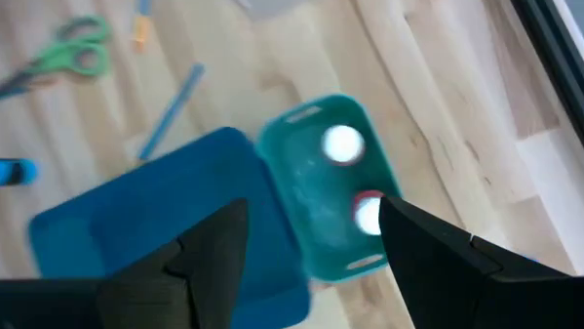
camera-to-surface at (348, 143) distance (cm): 23
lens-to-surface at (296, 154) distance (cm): 34
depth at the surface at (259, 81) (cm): 35
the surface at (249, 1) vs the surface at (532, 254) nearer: surface at (532, 254)
